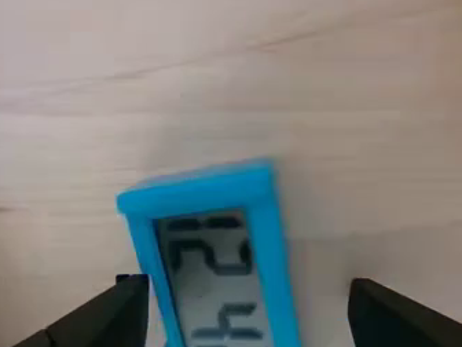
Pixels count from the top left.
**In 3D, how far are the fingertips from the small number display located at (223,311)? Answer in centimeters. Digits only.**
0.9

